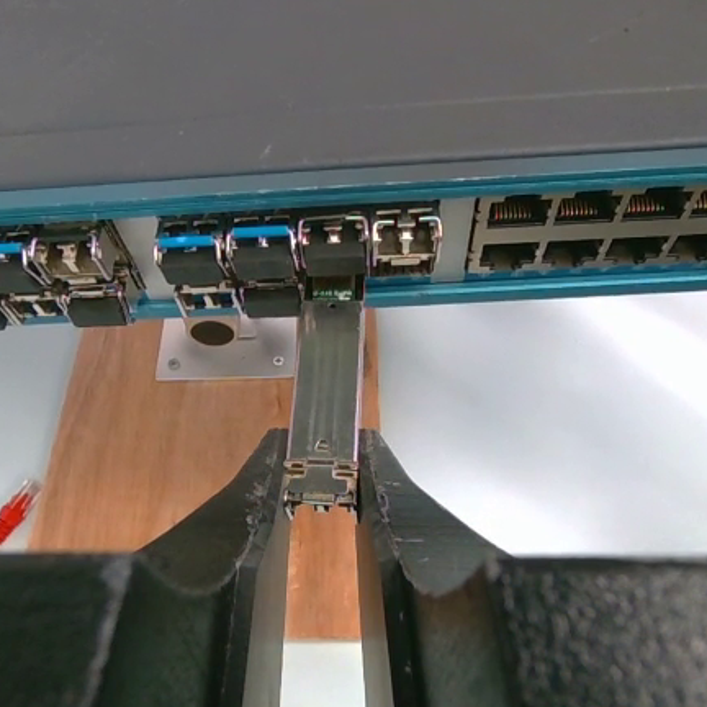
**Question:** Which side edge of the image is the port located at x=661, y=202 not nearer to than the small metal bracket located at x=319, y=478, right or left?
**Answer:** left

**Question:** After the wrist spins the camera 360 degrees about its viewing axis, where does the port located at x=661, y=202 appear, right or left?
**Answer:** right

